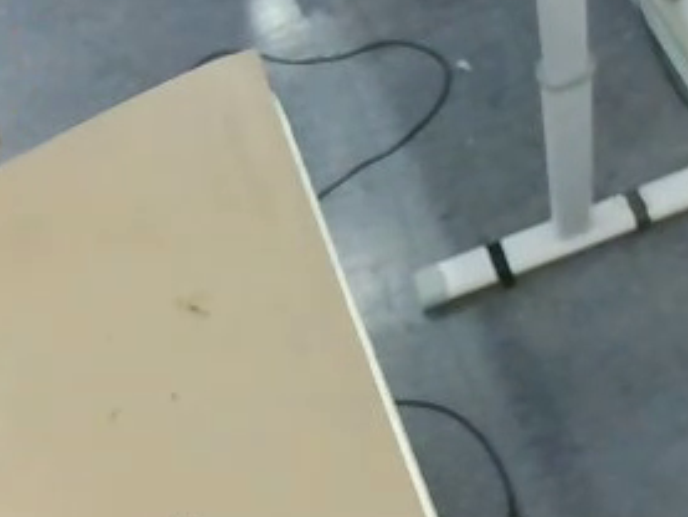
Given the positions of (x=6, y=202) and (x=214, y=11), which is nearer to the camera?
(x=6, y=202)

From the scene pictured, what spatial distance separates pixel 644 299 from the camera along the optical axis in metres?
1.364

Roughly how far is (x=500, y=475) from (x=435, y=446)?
0.364 feet

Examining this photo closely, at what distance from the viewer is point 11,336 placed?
482 mm

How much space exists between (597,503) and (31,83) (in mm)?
1515

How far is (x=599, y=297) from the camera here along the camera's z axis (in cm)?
138.8

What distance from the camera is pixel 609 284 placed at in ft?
4.563

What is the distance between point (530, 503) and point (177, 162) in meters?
0.951

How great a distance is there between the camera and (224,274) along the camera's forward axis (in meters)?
0.457

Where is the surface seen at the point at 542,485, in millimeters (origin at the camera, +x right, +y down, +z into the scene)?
(292, 333, 1281)

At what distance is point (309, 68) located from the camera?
173.5cm

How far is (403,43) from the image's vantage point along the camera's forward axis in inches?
66.90

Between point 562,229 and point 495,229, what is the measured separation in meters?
0.128

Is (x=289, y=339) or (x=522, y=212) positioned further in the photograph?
(x=522, y=212)

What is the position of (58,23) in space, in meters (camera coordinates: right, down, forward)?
(-0.677, -0.561, 2.037)

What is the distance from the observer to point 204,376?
435 mm

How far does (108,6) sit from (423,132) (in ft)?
2.897

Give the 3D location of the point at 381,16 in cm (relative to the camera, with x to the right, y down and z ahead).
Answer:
(7.2, -47.9, 174.7)

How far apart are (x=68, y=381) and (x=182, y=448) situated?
0.268 feet

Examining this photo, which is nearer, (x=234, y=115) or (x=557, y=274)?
(x=234, y=115)

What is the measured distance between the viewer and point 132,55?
190.8 cm
